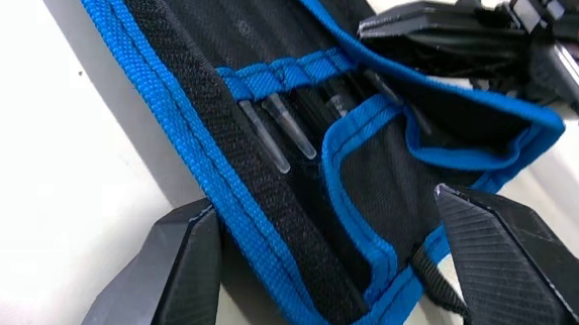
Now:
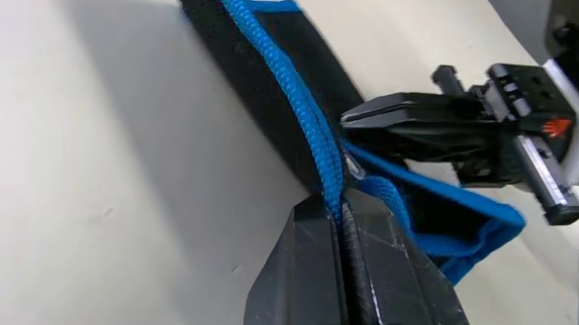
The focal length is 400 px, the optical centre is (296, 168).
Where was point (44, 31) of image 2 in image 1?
out of view
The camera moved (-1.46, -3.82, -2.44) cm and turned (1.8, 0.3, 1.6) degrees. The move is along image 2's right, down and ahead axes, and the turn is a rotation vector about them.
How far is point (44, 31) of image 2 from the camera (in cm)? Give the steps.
In image 1: out of view, so can't triangulate
Depth by eye ≈ 15.2 cm
